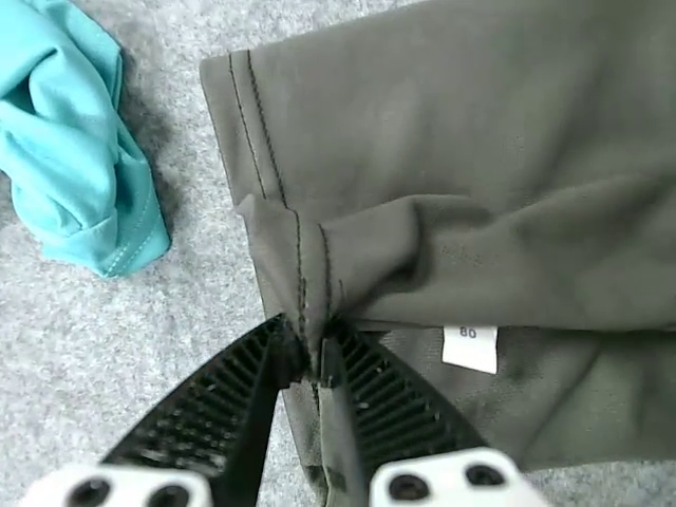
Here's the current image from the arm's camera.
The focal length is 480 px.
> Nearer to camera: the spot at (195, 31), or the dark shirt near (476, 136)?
the dark shirt near (476, 136)
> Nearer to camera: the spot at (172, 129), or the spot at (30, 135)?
the spot at (30, 135)
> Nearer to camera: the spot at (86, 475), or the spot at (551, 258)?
the spot at (86, 475)
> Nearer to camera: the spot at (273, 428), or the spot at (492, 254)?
the spot at (492, 254)
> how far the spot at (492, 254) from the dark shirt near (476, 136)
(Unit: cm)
about 4.0 cm
